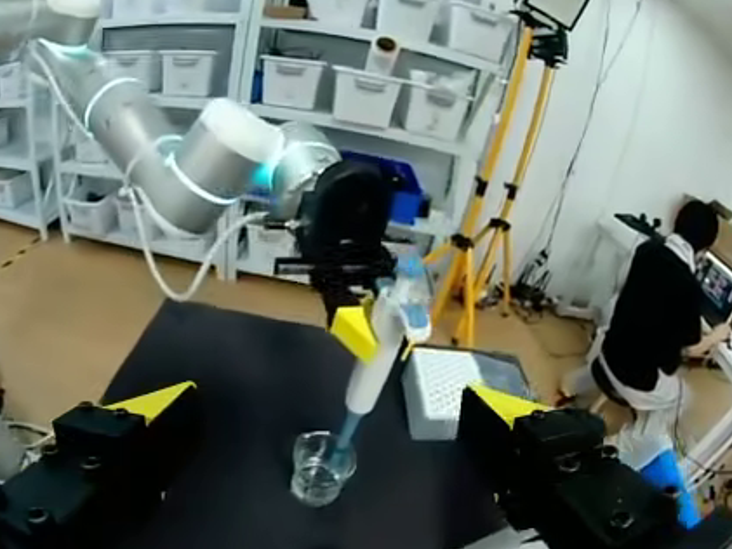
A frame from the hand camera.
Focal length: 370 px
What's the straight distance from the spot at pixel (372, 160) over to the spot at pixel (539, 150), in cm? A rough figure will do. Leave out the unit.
108
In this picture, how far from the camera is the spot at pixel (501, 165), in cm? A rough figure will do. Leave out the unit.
207
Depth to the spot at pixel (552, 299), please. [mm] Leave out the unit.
2501
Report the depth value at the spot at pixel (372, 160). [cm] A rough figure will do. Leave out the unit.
207
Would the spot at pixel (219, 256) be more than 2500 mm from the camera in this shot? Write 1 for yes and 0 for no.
0
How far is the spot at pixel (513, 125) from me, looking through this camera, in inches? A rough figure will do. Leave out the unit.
76
